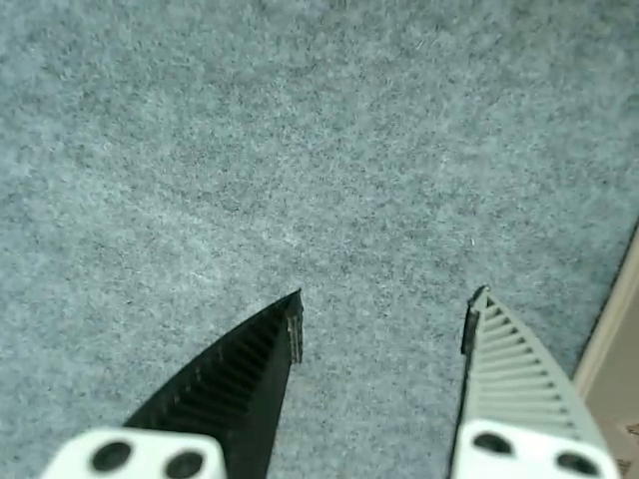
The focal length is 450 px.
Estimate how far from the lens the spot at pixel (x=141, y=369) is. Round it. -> Maybe 19 centimeters.
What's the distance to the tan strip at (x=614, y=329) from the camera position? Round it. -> Looks like 17 centimeters.
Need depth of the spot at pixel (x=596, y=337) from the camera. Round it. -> Around 18 centimeters.
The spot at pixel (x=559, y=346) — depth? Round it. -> Looks like 18 centimeters.
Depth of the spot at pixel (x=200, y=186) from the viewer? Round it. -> About 17 centimeters from the camera.
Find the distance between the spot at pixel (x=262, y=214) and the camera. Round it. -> About 17 centimeters from the camera.
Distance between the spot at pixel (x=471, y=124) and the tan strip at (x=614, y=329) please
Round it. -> Approximately 10 centimeters.
